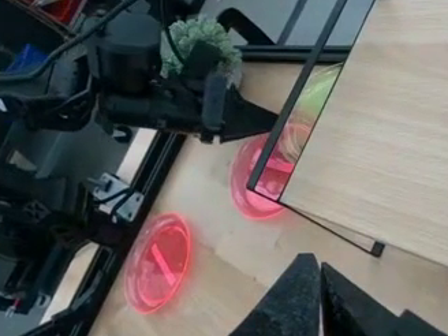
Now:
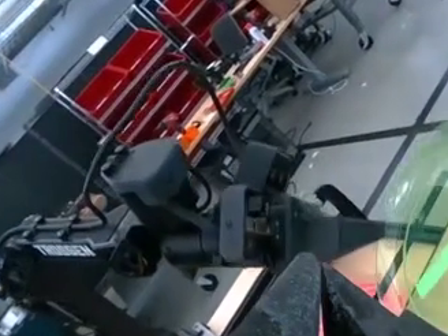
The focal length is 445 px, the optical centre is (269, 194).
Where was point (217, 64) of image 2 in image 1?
out of view
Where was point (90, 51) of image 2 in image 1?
out of view
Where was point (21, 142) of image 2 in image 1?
out of view
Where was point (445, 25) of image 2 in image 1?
out of view
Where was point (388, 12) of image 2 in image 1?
out of view
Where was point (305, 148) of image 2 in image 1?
out of view
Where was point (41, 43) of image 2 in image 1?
out of view
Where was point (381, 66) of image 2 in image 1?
out of view
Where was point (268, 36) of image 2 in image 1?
out of view
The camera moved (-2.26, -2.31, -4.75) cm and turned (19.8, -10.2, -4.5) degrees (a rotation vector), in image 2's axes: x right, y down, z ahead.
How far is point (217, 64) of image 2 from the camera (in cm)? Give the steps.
Match in image 1: out of view, so can't triangulate
Depth by eye ~ 355.2 cm
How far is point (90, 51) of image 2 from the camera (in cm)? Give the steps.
Match in image 1: out of view, so can't triangulate
Depth by eye ~ 419.4 cm
